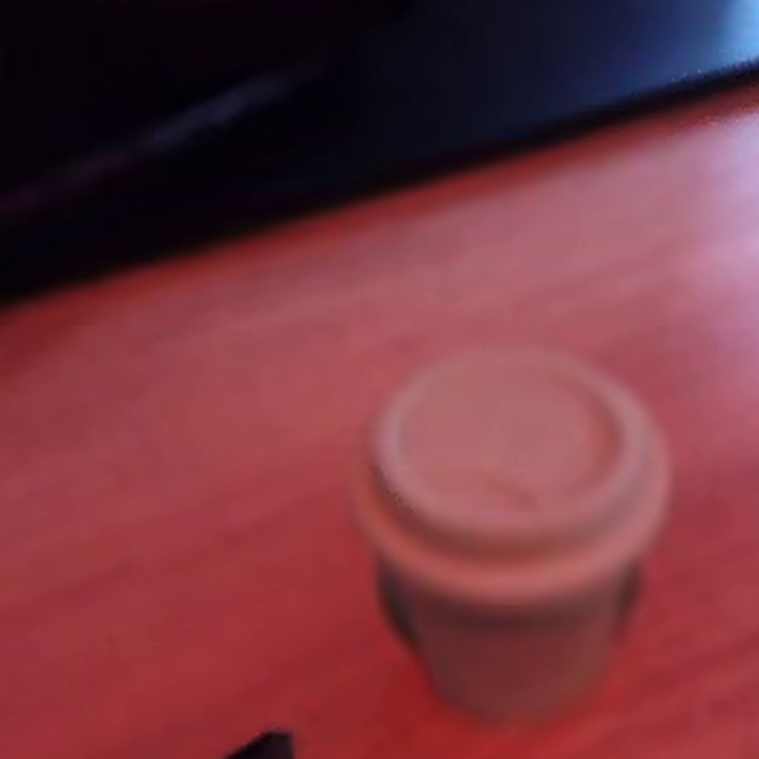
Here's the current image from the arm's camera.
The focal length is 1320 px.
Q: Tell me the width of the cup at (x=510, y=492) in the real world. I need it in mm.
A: I'd put it at 33 millimeters.
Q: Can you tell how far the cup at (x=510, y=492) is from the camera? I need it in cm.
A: Roughly 14.6 centimeters.
